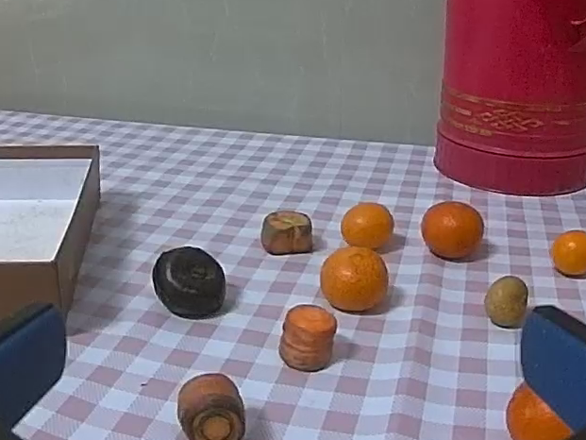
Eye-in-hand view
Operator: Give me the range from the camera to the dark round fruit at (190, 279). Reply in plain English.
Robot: The z-distance from the camera to the dark round fruit at (190, 279) is 38.3 centimetres.
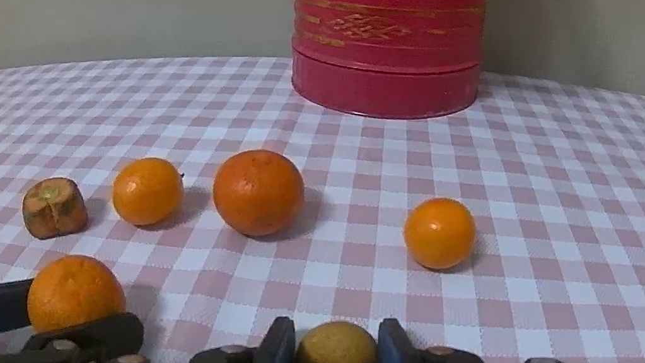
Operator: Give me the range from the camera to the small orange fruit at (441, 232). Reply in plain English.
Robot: The z-distance from the camera to the small orange fruit at (441, 232) is 18.7 centimetres.
